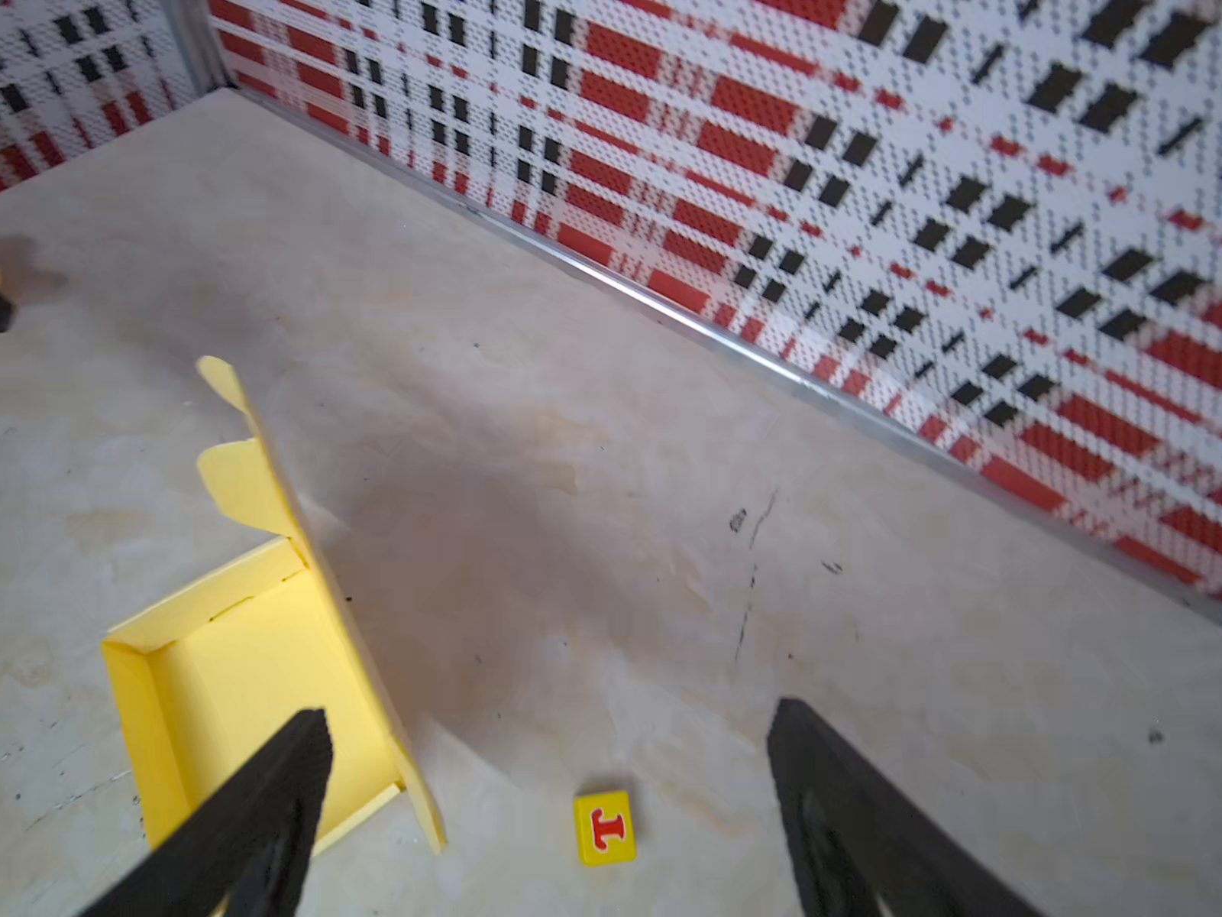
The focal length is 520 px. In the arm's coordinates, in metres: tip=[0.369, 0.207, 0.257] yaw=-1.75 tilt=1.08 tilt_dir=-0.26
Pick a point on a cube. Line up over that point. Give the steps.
Cube: pixel (605, 827)
Where the gripper would land: (483, 799)
Offset right in the image ≈ 0.065 m
Offset up in the image ≈ -0.013 m
Image right, in the arm's axes = (cos(yaw), sin(yaw)) = (cos(-1.75), sin(-1.75)) = (-0.178, -0.984)
Image up, in the arm's axes = (-sin(yaw), cos(yaw)) = (0.984, -0.178)
Move = offset right * image right + offset up * image up = 0.065 * (-0.178, -0.984) + (-0.013) * (0.984, -0.178) = (-0.024, -0.062) m
Target = tip + move = (0.369, 0.207) + (-0.024, -0.062) = (0.345, 0.145) m
Distance to move = sqrt((-0.024)^2 + (-0.062)^2) = 0.066 m
Lined up to begin with (within 0.02 m)? 0.066 >= 0.02, so no
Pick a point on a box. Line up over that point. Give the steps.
Box: pixel (246, 682)
Where the gripper would land: (483, 799)
Offset right in the image ≈ -0.145 m
Offset up in the image ≈ 0.057 m
Image right, in the arm's axes = (cos(yaw), sin(yaw)) = (cos(-1.75), sin(-1.75)) = (-0.178, -0.984)
Image up, in the arm's axes = (-sin(yaw), cos(yaw)) = (0.984, -0.178)
Move = offset right * image right + offset up * image up = -0.145 * (-0.178, -0.984) + 0.057 * (0.984, -0.178) = (0.082, 0.133) m
Target = tip + move = (0.369, 0.207) + (0.082, 0.133) = (0.451, 0.340) m
Distance to move = sqrt(0.082^2 + 0.133^2) = 0.156 m
Lined up to begin with (within 0.02 m)? 0.156 >= 0.02, so no
